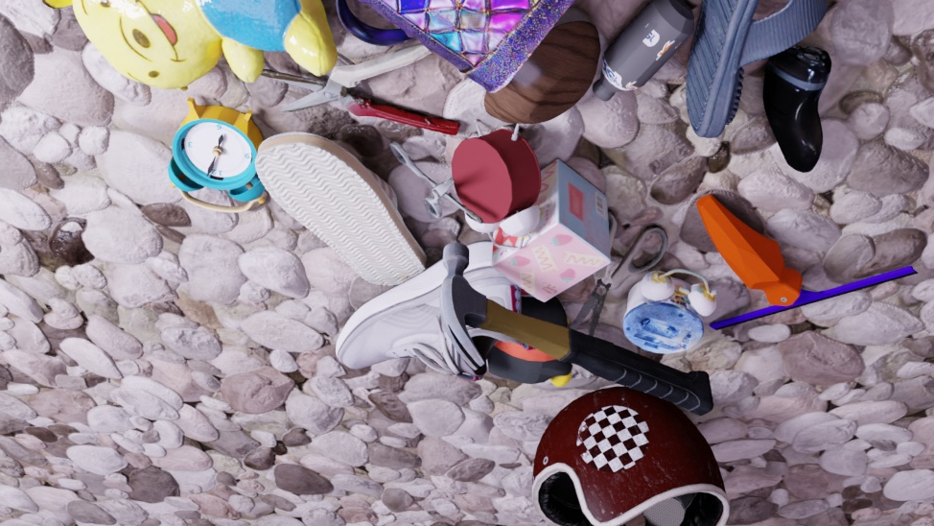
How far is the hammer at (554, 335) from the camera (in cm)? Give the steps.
Opposite edges: (442, 260), (712, 402)
True size across the line of sight ~ 30.2 cm
Apparent size = sqrt((712 - 442)**2 + (402 - 260)**2) = 305 px
Focal length ~ 880 px
Depth = focal length * true size / apparent size = 880 * 30.2 / 305 = 87.1 cm
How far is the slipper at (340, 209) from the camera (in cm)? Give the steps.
Opposite edges: (265, 138), (421, 272)
True size across the line of sight ~ 21.4 cm
Apparent size = sqrt((421 - 265)**2 + (272 - 138)**2) = 206 px
Depth = focal length * true size / apparent size = 880 * 21.4 / 206 = 91.4 cm
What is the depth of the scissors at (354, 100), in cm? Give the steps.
Opposite edges: (282, 107), (459, 132)
True size across the line of sight ~ 16.5 cm
Apparent size = sqrt((459 - 282)**2 + (132 - 107)**2) = 179 px
Depth = focal length * true size / apparent size = 880 * 16.5 / 179 = 81.1 cm
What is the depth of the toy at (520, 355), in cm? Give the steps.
Opposite edges: (529, 296), (529, 383)
True size across the line of sight ~ 10.0 cm
Apparent size = 383 - 296 = 87 px
Depth = focal length * true size / apparent size = 880 * 10.0 / 87 = 101.1 cm
